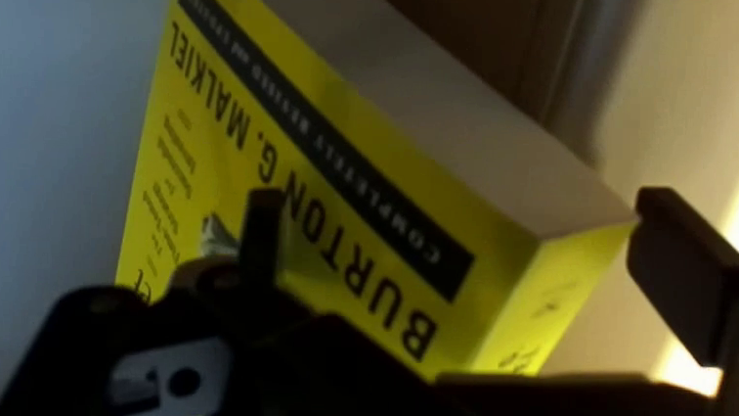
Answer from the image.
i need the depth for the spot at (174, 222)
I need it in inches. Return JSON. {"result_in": 8.3}
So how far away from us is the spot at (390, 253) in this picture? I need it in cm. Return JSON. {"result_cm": 13.6}
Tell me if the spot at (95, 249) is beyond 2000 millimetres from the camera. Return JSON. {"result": false}
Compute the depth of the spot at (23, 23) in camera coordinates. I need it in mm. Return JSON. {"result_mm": 1260}
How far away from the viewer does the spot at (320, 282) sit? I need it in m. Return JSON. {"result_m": 0.154}
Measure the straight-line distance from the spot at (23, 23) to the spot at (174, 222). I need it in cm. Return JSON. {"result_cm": 124.4}
